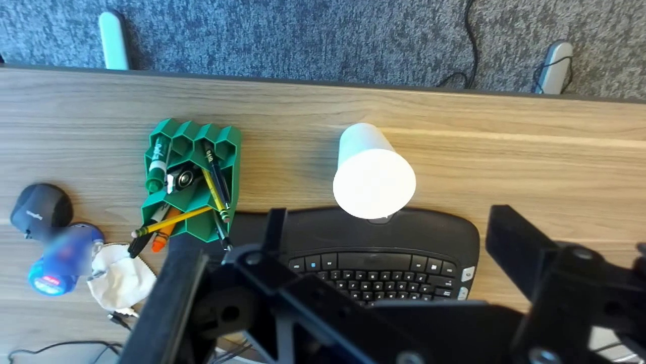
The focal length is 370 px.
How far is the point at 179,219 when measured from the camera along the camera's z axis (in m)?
0.419

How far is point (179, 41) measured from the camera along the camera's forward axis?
112.1cm

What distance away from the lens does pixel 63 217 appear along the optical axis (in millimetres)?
516

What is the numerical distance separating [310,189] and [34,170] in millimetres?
376

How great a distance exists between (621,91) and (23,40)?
188.3 cm

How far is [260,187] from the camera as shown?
0.523 meters

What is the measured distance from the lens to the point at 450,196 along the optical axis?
1.759 feet

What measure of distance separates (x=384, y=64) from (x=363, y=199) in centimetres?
91.3

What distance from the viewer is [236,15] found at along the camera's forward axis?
43.10 inches

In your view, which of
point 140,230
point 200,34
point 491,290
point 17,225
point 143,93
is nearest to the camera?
point 140,230

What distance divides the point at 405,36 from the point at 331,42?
0.233 m

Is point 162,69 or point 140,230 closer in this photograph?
point 140,230

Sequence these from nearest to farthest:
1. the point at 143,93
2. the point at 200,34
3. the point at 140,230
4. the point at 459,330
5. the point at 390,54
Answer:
the point at 459,330
the point at 140,230
the point at 143,93
the point at 200,34
the point at 390,54

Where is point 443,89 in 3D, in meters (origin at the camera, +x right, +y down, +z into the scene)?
(0.153, -0.117, 0.467)

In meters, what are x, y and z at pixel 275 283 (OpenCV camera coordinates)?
(-0.013, 0.028, 0.103)

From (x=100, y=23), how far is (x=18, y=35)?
26.3 cm

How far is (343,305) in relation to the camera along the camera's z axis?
0.290 ft

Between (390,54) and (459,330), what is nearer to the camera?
(459,330)

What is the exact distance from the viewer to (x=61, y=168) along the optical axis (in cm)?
50.2

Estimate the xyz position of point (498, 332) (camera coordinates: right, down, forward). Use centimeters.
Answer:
(4.2, 3.6, 8.8)

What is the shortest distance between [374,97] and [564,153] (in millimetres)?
274

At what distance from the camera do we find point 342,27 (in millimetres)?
1132

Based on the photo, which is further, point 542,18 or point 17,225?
point 542,18
